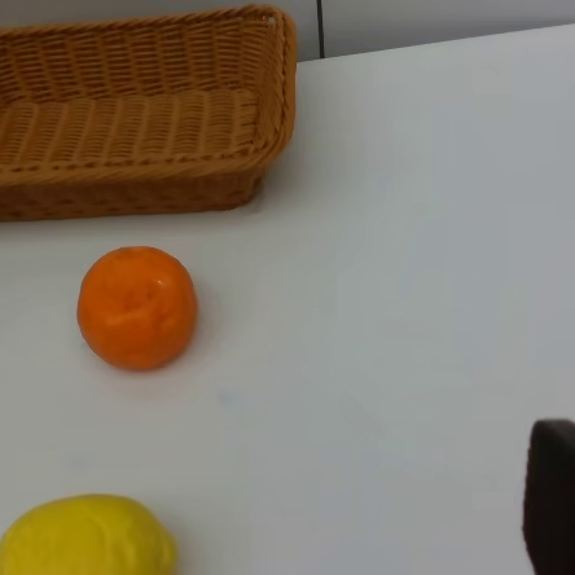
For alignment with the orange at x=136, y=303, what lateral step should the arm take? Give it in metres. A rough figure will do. 0.04 metres to the left
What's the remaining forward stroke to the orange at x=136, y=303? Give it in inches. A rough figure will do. approx. 12 inches
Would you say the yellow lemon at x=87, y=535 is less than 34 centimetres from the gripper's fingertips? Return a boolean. true
